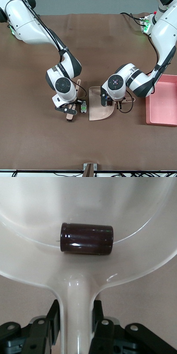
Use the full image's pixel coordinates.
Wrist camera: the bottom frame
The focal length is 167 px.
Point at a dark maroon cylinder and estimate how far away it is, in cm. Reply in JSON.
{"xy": [87, 238], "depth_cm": 16.0}
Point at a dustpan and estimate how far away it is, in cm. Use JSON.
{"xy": [0, 247], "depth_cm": 15.6}
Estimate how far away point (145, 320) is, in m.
0.227
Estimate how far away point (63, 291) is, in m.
0.148
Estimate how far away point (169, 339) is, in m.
0.238
